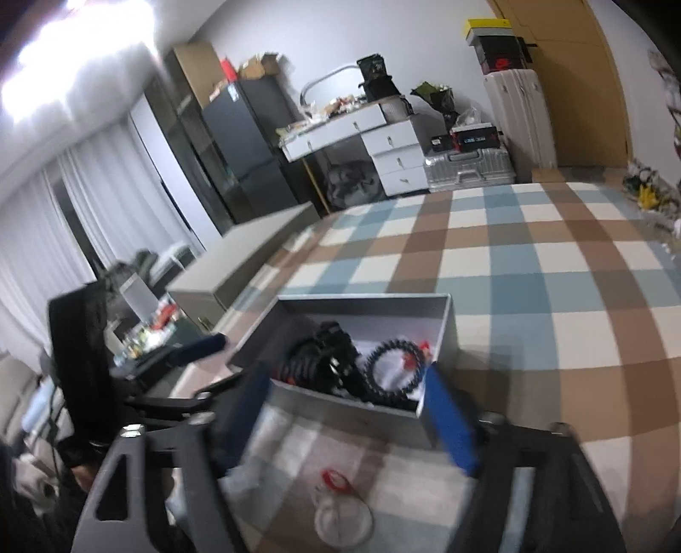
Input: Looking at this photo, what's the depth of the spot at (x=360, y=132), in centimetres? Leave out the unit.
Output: 143.8
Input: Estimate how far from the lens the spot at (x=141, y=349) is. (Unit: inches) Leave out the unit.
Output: 29.6
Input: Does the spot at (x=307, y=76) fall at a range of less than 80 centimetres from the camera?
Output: No
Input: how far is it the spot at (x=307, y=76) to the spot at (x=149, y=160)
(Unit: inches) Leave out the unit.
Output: 87.6
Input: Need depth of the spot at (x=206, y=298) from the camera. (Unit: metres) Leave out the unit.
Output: 0.500
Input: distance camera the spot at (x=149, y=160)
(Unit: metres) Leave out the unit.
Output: 2.237
